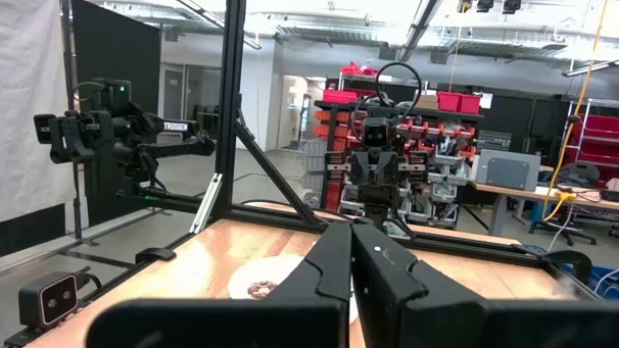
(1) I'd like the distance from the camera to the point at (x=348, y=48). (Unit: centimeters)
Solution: about 478.6 centimeters
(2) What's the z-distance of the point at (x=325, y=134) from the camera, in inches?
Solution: about 100.1 inches
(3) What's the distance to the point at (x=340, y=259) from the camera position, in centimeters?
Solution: about 7.3 centimeters
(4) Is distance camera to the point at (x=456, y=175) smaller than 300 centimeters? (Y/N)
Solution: Y
